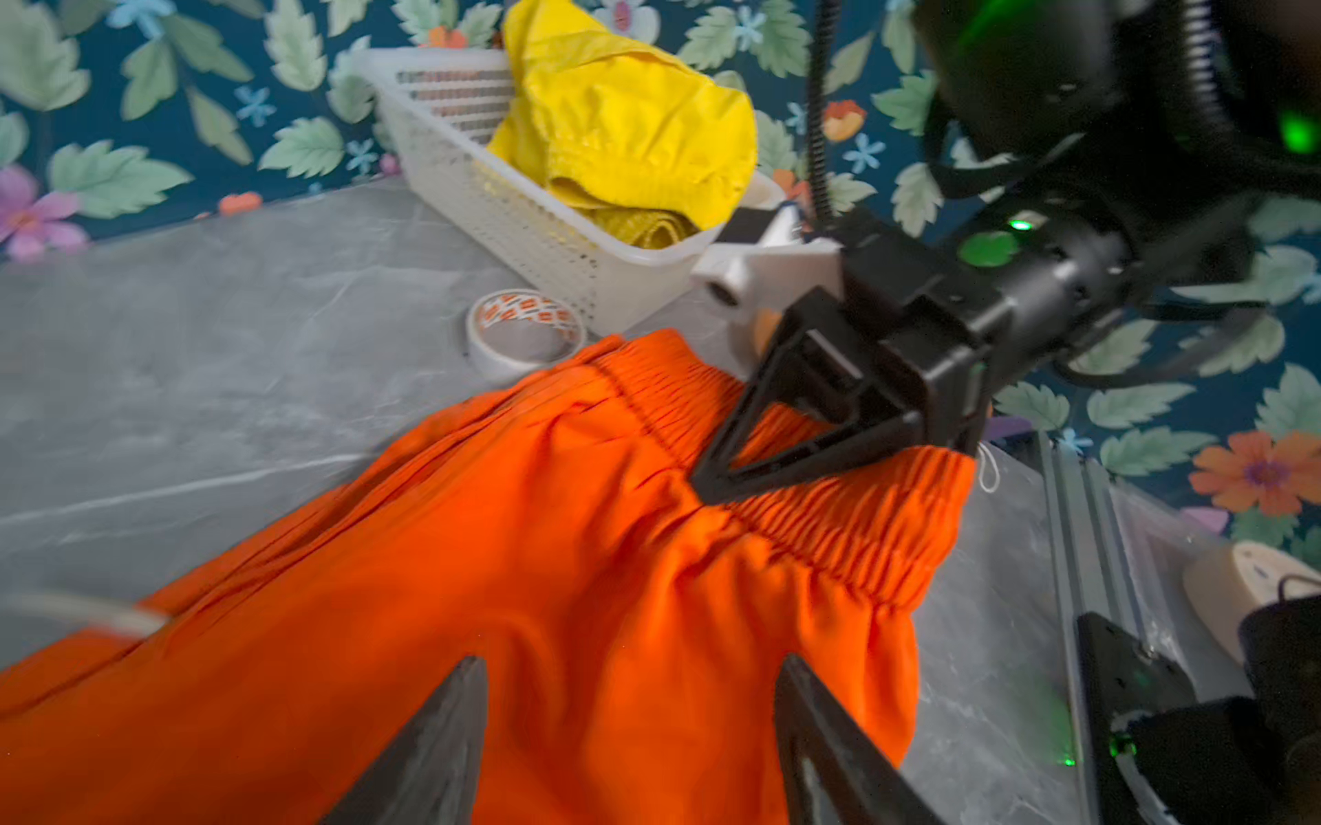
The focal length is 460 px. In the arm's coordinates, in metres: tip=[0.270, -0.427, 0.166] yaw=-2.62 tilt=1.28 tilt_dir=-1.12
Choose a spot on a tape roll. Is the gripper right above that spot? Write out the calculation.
Tape roll: pixel (525, 332)
Where the gripper would land: (544, 815)
Gap right in the picture ~ -0.058 m
Gap up in the picture ~ 0.294 m
Picture right, in the arm's axes = (cos(yaw), sin(yaw)) = (cos(-2.62), sin(-2.62)) = (-0.867, -0.498)
Picture up, in the arm's axes = (-sin(yaw), cos(yaw)) = (0.498, -0.867)
Move = gap right * picture right + gap up * picture up = -0.058 * (-0.867, -0.498) + 0.294 * (0.498, -0.867) = (0.197, -0.226) m
Target = tip + move = (0.270, -0.427) + (0.197, -0.226) = (0.467, -0.653) m
Length of the move = sqrt(0.197**2 + (-0.226)**2) = 0.300 m
Lined up (within 0.02 m)? 0.300 >= 0.02, so no
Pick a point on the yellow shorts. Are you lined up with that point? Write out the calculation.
Yellow shorts: pixel (628, 136)
Where the gripper would land: (544, 815)
Gap right in the picture ~ 0.003 m
Gap up in the picture ~ 0.446 m
Picture right, in the arm's axes = (cos(yaw), sin(yaw)) = (cos(-2.62), sin(-2.62)) = (-0.867, -0.498)
Picture up, in the arm's axes = (-sin(yaw), cos(yaw)) = (0.498, -0.867)
Move = gap right * picture right + gap up * picture up = 0.003 * (-0.867, -0.498) + 0.446 * (0.498, -0.867) = (0.220, -0.388) m
Target = tip + move = (0.270, -0.427) + (0.220, -0.388) = (0.490, -0.815) m
Length of the move = sqrt(0.220**2 + (-0.388)**2) = 0.446 m
Lined up (within 0.02 m)? 0.446 >= 0.02, so no
